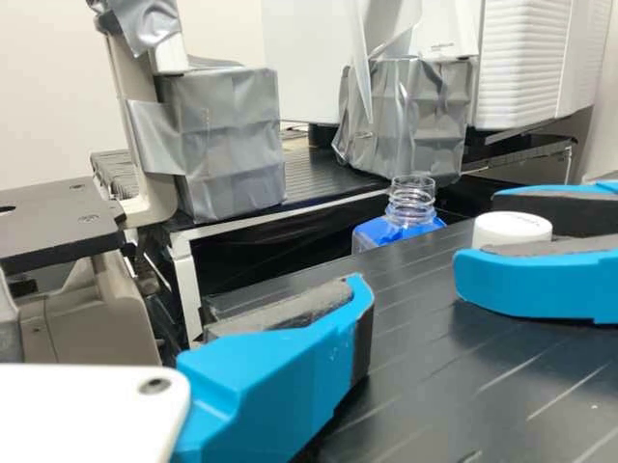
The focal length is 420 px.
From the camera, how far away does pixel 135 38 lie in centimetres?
27.4

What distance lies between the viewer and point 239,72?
32.4 centimetres

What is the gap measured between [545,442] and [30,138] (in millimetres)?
1093

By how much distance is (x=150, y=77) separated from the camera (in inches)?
12.16

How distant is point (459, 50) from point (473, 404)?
0.364 meters

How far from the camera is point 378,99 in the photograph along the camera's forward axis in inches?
16.77

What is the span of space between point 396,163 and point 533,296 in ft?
0.832

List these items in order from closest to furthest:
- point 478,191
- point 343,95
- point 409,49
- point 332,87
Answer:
point 409,49 → point 343,95 → point 332,87 → point 478,191

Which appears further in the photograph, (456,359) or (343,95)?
(343,95)

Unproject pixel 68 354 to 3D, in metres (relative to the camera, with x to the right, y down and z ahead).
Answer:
(-0.172, 0.088, 0.305)

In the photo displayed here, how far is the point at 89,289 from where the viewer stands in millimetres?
320

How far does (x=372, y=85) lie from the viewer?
17.00 inches

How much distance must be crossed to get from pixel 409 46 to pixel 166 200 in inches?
11.98

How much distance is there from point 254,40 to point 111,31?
0.961 metres

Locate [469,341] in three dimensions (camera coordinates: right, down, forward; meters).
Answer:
(0.069, 0.048, 0.183)

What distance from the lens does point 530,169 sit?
68.6cm

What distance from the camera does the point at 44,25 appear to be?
0.895 metres

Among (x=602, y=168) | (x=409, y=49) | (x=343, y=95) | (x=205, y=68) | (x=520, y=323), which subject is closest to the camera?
(x=520, y=323)

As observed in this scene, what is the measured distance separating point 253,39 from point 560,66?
87.4 centimetres

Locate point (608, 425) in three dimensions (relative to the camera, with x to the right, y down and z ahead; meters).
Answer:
(0.097, 0.063, 0.137)

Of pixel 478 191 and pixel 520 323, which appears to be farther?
pixel 478 191

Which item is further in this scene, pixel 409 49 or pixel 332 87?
pixel 332 87

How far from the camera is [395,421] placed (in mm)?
145
